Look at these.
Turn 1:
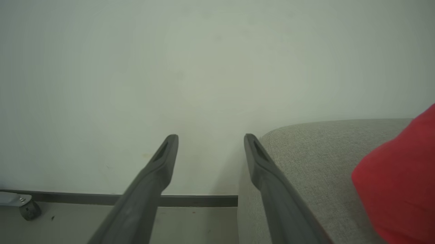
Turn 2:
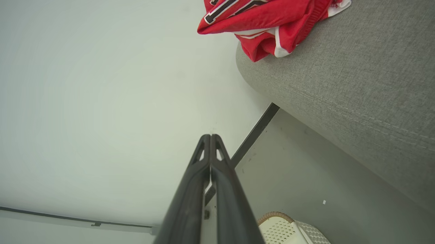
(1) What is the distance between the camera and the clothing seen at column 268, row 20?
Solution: 171mm
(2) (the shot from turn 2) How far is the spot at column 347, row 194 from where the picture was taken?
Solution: 391mm
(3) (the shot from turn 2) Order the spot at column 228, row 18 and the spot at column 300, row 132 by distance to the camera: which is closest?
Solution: The spot at column 228, row 18
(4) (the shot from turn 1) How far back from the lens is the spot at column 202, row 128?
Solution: 356mm
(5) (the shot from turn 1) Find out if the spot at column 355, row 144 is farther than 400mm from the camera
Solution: Nope
